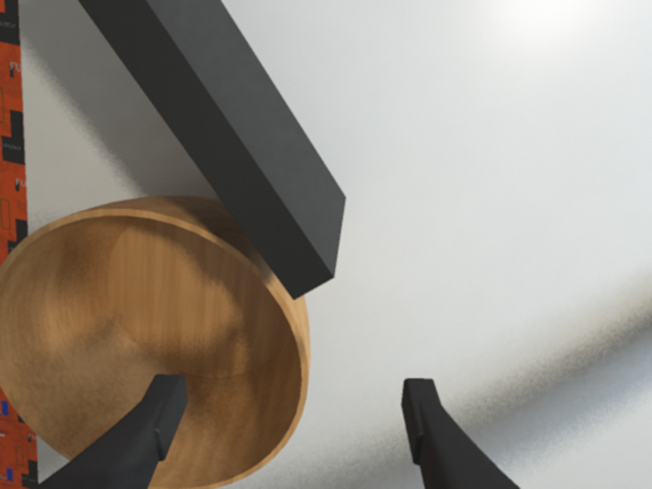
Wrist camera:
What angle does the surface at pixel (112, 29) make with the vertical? 90°
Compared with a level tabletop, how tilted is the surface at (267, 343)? 0°
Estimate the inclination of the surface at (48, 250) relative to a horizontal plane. 83°
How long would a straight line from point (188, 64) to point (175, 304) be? 252 millimeters
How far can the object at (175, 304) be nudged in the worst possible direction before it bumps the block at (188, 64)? 23 millimeters
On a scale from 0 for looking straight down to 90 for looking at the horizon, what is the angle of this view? 20°
